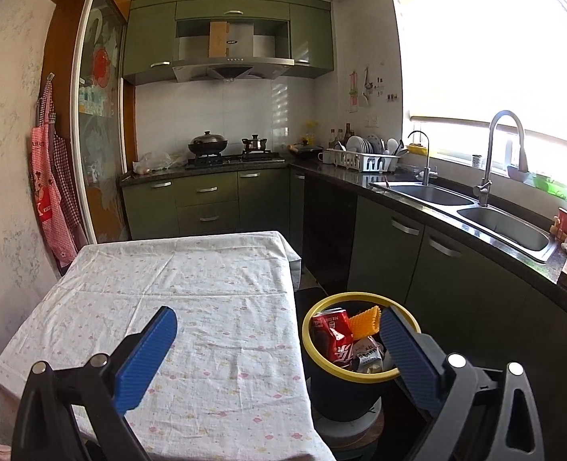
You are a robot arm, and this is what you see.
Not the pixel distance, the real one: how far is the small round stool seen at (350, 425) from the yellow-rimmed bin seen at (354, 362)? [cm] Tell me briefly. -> Approximately 20.9 cm.
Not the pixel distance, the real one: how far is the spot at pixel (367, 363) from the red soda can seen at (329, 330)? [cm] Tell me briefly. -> Approximately 10.8 cm.
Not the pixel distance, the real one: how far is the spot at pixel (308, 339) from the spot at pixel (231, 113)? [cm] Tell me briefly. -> Approximately 209.6 cm.
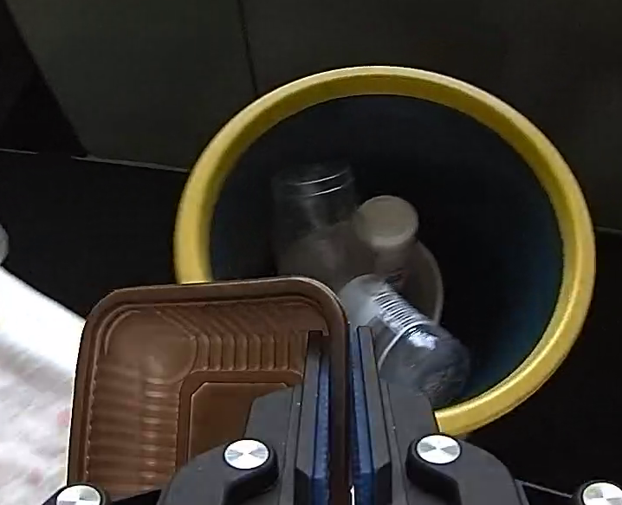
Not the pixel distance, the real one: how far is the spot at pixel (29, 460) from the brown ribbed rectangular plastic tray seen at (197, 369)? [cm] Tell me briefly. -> Approximately 11.8 cm.
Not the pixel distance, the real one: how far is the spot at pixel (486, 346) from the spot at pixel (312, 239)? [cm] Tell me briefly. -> Approximately 14.0 cm.
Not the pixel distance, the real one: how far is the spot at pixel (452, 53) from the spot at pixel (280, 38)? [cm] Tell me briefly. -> Approximately 22.7 cm.
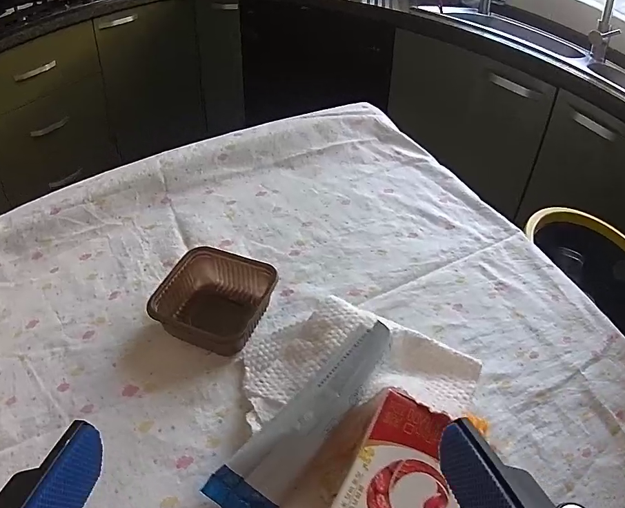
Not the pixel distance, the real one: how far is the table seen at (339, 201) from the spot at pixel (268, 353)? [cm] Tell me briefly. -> Approximately 17.8 cm.
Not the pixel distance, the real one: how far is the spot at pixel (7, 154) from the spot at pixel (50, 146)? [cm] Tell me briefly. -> Approximately 15.7 cm.
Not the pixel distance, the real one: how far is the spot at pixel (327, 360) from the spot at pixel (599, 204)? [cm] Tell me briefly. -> Approximately 77.5 cm.
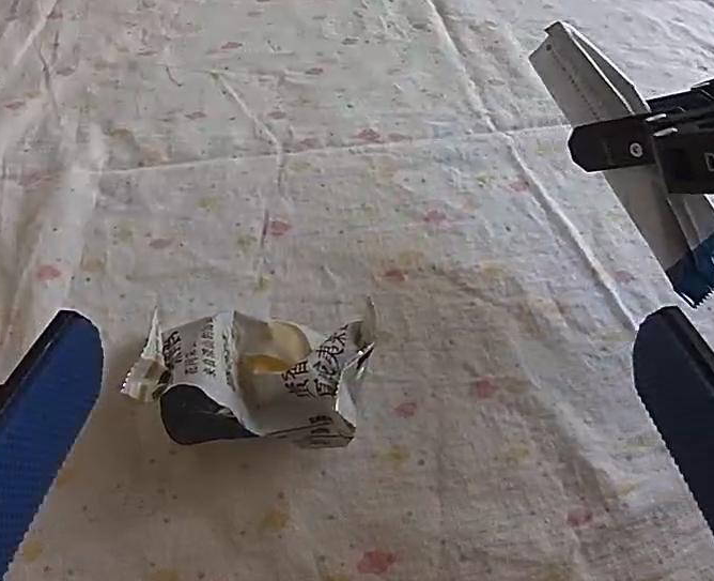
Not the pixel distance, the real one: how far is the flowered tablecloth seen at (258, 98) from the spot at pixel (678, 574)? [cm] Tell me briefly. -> Approximately 29.1 cm.
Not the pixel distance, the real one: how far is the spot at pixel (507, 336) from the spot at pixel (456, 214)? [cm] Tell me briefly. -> Approximately 6.6 cm.
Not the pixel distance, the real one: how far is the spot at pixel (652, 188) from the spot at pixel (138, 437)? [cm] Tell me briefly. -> Approximately 20.1 cm.
